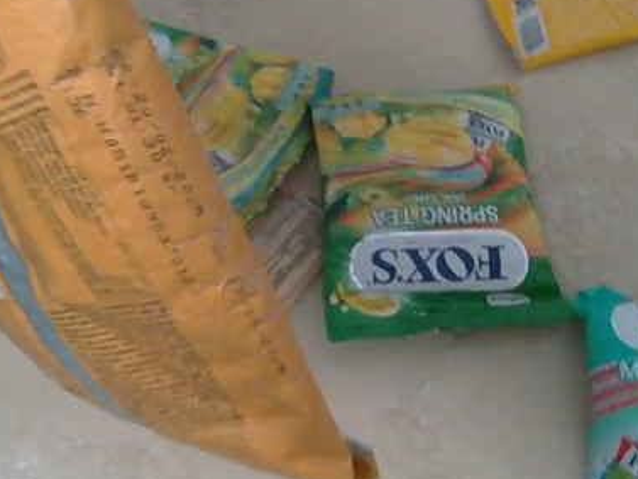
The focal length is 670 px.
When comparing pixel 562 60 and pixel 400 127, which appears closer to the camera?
pixel 400 127

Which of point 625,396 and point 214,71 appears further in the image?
point 214,71

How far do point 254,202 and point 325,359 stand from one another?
0.105m

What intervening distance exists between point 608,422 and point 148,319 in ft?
0.886

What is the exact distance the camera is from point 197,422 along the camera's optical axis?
18.0 centimetres

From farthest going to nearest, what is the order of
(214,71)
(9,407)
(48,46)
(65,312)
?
(214,71) → (9,407) → (65,312) → (48,46)

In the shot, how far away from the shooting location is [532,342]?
385 millimetres

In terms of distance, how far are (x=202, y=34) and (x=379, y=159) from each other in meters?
0.188

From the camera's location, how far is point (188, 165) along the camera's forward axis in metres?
0.142

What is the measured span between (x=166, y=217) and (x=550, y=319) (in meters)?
0.285

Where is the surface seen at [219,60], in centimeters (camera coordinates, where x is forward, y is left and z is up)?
(45.0, 6.7, 11.9)

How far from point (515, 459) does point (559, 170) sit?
7.22 inches

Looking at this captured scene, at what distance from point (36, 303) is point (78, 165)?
0.062 m

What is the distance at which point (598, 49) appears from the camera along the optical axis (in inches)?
18.47

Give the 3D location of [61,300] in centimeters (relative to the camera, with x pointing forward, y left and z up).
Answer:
(17.1, 6.9, -1.6)

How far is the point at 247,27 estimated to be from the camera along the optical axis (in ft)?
1.636

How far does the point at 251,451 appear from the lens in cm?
17.7

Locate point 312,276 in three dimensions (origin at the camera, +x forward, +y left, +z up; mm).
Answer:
(400, 5, -23)

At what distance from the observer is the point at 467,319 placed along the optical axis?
0.372 m

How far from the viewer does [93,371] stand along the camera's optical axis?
0.615ft

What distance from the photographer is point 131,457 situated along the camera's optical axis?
360 millimetres

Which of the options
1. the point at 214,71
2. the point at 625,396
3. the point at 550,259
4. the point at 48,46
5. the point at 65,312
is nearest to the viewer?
the point at 48,46

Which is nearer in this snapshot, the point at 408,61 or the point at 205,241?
the point at 205,241
